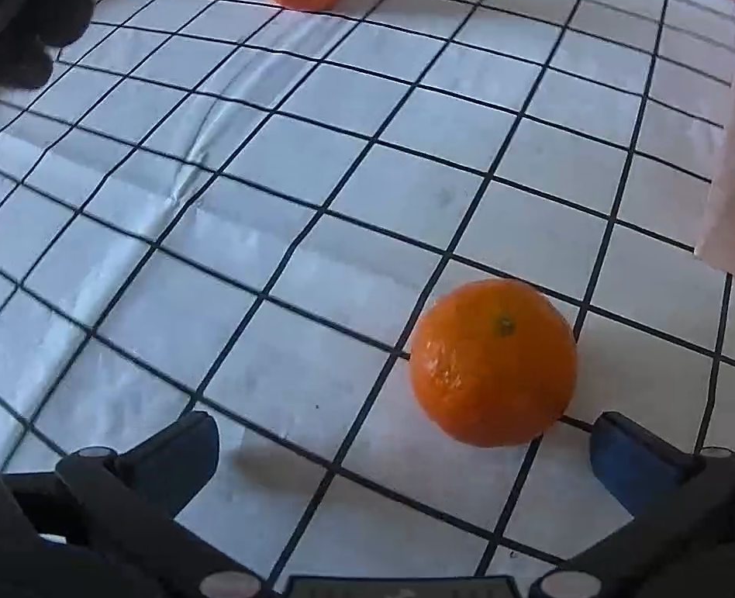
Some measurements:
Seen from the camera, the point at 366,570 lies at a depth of 5.3 inches.
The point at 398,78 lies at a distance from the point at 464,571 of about 7.6 inches.
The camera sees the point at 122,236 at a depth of 7.9 inches.
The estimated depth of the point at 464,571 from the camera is 5.2 inches.
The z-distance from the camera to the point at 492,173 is 8.0 inches.
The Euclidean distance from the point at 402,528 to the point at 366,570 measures 0.6 inches.
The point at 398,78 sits 9.3 inches from the camera.
